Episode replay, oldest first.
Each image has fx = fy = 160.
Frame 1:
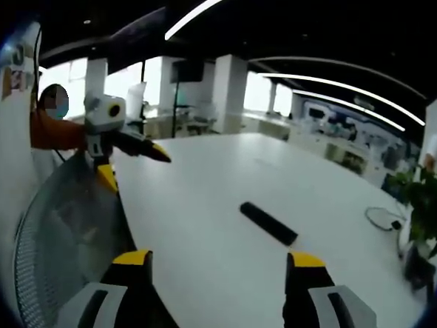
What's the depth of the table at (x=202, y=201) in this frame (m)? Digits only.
0.37

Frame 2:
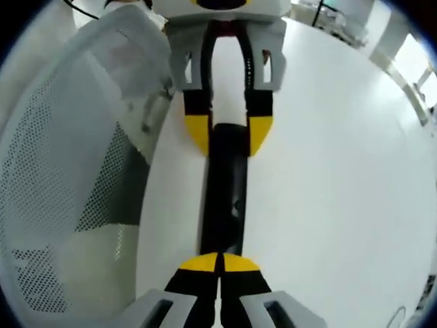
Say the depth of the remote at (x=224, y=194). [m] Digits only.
0.15

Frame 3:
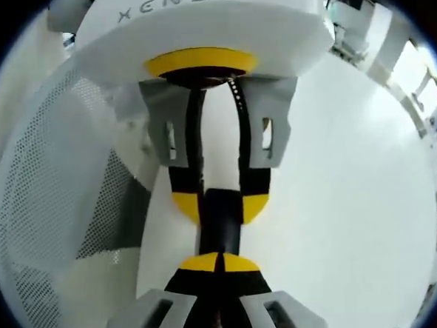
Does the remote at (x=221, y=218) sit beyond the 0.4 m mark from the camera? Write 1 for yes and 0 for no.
0

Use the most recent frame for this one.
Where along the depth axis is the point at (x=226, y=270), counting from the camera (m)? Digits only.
0.08

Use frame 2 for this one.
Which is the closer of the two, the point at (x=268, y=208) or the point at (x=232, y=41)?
point at (x=268, y=208)

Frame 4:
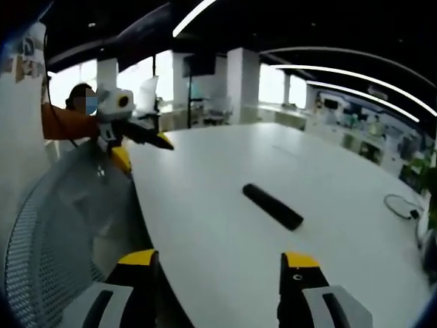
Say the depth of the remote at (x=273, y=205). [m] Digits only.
0.30

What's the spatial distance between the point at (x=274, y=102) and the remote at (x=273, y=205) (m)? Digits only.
4.58

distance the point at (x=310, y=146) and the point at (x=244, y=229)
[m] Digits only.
0.68

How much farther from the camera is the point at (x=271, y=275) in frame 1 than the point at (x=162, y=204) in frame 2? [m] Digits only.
0.05

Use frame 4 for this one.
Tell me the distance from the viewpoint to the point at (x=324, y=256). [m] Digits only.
0.19

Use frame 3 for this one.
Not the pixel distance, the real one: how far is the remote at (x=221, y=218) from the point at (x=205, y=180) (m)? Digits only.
0.05

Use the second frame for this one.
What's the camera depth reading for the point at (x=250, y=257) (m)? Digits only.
0.13

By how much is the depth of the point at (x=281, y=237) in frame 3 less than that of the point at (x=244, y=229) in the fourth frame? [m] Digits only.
0.10

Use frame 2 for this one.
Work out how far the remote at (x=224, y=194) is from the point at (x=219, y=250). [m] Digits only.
0.05

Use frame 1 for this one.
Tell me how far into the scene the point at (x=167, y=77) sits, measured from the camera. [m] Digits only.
3.27

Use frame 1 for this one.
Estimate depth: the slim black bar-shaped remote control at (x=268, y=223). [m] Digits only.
0.31

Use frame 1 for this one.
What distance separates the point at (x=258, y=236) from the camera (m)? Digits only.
0.28

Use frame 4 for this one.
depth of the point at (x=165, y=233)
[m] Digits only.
0.24

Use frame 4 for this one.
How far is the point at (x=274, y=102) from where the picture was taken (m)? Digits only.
4.15

